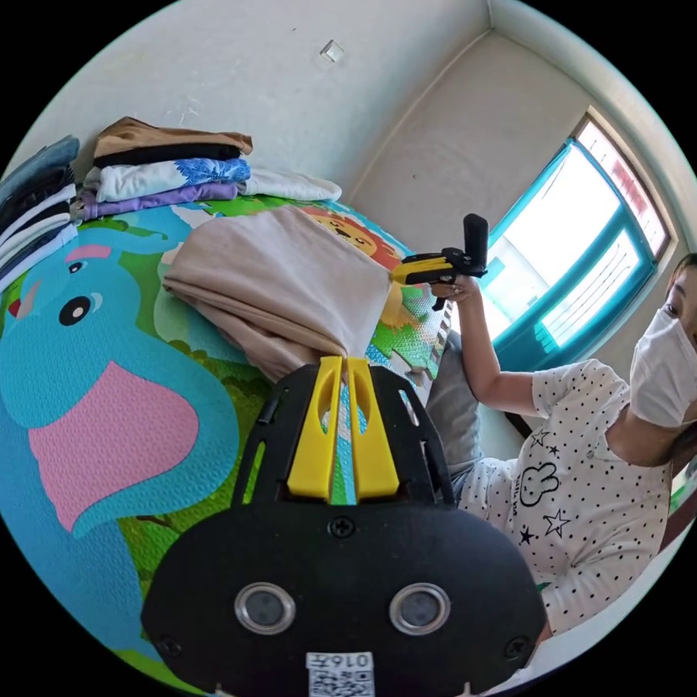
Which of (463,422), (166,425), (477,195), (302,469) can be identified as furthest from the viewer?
(477,195)

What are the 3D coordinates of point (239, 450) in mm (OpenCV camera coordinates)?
(-86, 80, 147)

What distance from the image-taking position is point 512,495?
0.264m

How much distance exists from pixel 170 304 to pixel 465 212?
6.353ft

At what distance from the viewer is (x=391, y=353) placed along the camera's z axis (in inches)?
12.70

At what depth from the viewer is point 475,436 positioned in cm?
47.2

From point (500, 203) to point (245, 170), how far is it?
1.845m

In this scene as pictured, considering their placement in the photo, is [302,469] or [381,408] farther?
[381,408]

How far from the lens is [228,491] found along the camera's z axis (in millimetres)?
124

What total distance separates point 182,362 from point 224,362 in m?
0.040

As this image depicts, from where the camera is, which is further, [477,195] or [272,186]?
[477,195]

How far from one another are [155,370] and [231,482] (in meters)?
0.117

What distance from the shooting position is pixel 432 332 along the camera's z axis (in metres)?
0.451

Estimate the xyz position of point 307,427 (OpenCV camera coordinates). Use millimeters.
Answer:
(-16, 30, 78)

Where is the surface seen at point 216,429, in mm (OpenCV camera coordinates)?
(-106, 65, 148)

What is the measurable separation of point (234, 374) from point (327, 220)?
58.0 centimetres

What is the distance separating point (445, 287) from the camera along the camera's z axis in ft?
1.311

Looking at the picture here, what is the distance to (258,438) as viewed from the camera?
7.3 centimetres

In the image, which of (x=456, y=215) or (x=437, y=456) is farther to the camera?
(x=456, y=215)

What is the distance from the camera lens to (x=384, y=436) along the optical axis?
7.5 cm

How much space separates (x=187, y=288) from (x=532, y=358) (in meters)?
2.262

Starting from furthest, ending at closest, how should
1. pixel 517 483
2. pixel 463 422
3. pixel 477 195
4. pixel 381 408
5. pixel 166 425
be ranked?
pixel 477 195
pixel 463 422
pixel 517 483
pixel 166 425
pixel 381 408

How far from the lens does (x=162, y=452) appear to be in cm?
11.4
